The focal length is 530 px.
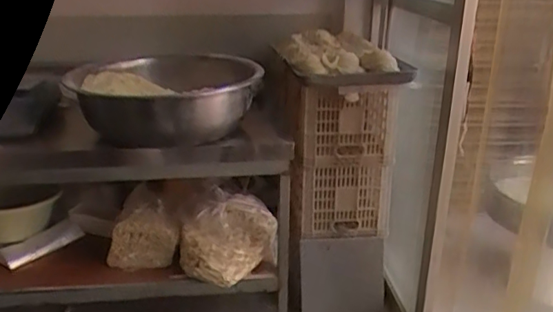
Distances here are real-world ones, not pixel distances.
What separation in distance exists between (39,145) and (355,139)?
0.99 meters

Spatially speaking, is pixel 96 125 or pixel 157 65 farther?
pixel 157 65

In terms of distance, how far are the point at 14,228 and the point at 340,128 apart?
1124 millimetres

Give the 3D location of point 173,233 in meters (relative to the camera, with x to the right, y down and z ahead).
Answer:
(-0.322, 0.242, 1.646)

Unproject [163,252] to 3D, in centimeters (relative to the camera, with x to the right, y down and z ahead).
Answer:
(-35.3, 29.9, 164.2)

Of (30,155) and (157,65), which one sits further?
(157,65)

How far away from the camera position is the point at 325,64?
60.76 inches

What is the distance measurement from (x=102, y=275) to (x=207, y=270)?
368 mm

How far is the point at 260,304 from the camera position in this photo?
2035 millimetres

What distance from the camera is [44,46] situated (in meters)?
1.83

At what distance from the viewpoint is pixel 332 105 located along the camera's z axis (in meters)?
1.71

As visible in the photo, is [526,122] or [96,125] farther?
[526,122]

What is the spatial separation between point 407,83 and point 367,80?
151 millimetres

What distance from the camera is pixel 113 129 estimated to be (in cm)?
139.5

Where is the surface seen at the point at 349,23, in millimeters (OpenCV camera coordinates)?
(342, -621, 2481)

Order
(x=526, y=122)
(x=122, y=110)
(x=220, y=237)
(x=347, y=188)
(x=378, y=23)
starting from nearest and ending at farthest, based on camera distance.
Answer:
(x=122, y=110), (x=220, y=237), (x=347, y=188), (x=378, y=23), (x=526, y=122)

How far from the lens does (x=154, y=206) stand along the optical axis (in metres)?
1.74

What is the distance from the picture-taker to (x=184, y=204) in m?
1.96

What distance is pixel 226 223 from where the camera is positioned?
1654mm

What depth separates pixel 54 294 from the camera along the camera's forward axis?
1574mm

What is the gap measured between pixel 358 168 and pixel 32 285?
44.95 inches

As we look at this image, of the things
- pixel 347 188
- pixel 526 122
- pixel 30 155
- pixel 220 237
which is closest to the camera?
pixel 30 155

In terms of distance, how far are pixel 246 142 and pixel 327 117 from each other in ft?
1.17
